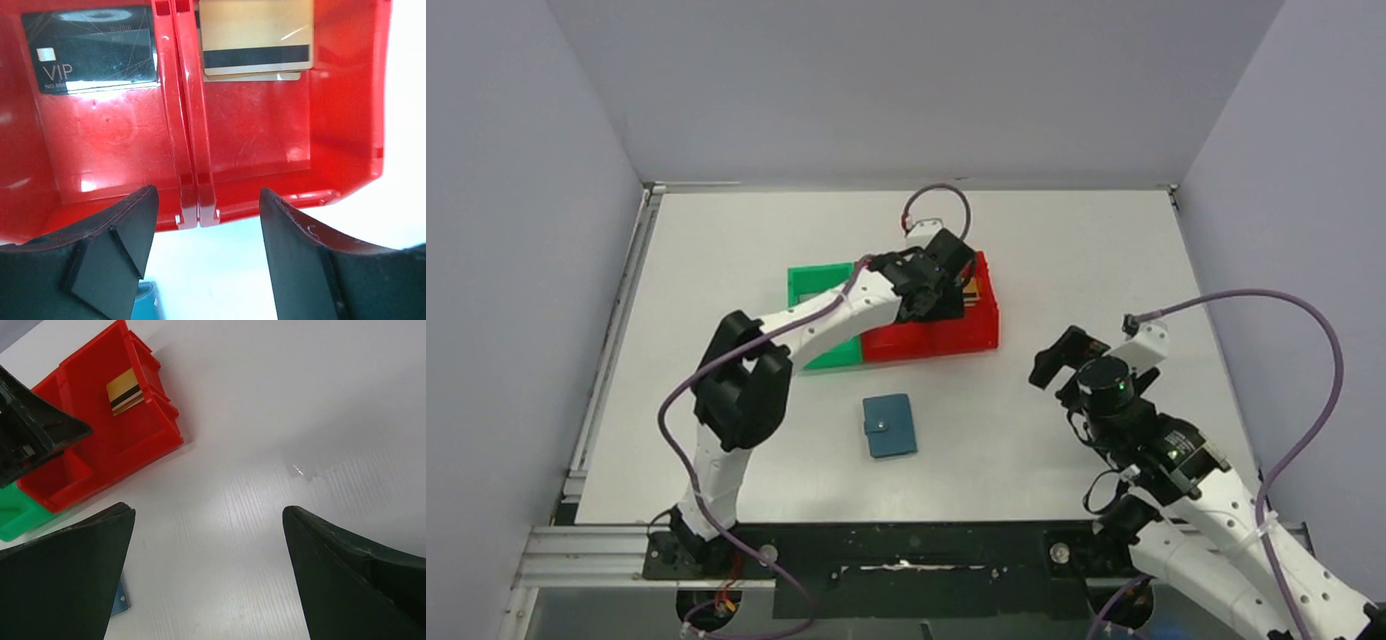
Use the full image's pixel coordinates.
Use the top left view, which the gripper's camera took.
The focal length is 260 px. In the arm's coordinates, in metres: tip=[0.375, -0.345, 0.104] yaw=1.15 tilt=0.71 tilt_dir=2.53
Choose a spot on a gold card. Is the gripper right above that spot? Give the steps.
Gold card: pixel (257, 40)
Going straight down, the gripper lands at: (206, 187)
Gap right in the picture ≈ 0.049 m
Gap up in the picture ≈ 0.102 m
Picture right, in the arm's axes = (cos(yaw), sin(yaw)) = (cos(1.15), sin(1.15)) = (0.408, 0.913)
Picture up, in the arm's axes = (-sin(yaw), cos(yaw)) = (-0.913, 0.408)
Move = gap right · picture right + gap up · picture up = 0.049 · (0.408, 0.913) + 0.102 · (-0.913, 0.408) = (-0.073, 0.086) m
New position = tip + move = (0.375, -0.345) + (-0.073, 0.086) = (0.302, -0.259) m
Length of the move = √((-0.073)² + 0.086²) = 0.113 m
Lined up (within 0.02 m)? 0.113 ≥ 0.02, so no
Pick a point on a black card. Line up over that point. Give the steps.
Black card: pixel (89, 50)
Going straight down, the gripper lands at: (206, 187)
Gap right in the picture ≈ -0.079 m
Gap up in the picture ≈ 0.089 m
Picture right, in the arm's axes = (cos(yaw), sin(yaw)) = (cos(1.15), sin(1.15)) = (0.408, 0.913)
Picture up, in the arm's axes = (-sin(yaw), cos(yaw)) = (-0.913, 0.408)
Move = gap right · picture right + gap up · picture up = -0.079 · (0.408, 0.913) + 0.089 · (-0.913, 0.408) = (-0.113, -0.036) m
New position = tip + move = (0.375, -0.345) + (-0.113, -0.036) = (0.262, -0.381) m
Length of the move = √((-0.113)² + (-0.036)²) = 0.119 m
Lined up already (within 0.02 m)? 0.119 ≥ 0.02, so no
